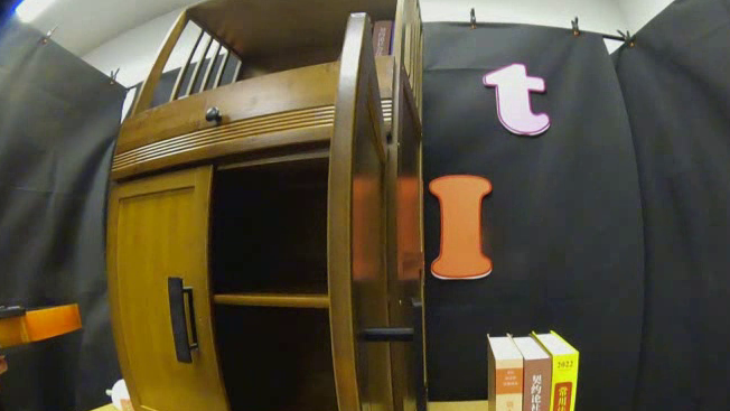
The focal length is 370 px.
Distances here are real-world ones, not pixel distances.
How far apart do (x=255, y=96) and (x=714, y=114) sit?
29.5 centimetres

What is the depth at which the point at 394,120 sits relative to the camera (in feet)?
0.455

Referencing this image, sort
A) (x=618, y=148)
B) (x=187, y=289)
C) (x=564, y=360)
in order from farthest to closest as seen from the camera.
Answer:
(x=618, y=148) > (x=187, y=289) > (x=564, y=360)

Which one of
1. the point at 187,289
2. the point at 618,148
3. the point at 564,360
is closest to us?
the point at 564,360

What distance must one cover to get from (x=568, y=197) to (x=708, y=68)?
0.586 feet

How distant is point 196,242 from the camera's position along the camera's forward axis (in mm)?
153

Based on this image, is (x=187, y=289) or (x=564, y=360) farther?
(x=187, y=289)

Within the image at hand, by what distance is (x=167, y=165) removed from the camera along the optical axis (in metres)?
0.163

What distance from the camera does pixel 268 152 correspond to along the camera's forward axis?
150 millimetres

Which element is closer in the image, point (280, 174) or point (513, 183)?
point (280, 174)

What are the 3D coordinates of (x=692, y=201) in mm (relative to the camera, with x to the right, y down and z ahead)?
(231, -16, 180)

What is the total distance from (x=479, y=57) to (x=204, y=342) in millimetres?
328

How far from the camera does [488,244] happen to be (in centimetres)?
25.5

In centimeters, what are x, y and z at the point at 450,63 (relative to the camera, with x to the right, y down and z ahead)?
(7.1, -15.3, 30.6)

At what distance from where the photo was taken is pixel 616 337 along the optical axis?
0.207 metres

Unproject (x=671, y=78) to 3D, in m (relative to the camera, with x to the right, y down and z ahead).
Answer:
(0.244, -0.141, 0.206)

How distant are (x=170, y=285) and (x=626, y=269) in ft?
0.980

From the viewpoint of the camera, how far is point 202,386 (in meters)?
0.139

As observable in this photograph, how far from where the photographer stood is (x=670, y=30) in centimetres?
20.1

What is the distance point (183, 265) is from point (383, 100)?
0.122m

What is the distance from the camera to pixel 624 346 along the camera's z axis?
0.203 meters

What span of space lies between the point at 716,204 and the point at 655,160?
2.92 inches
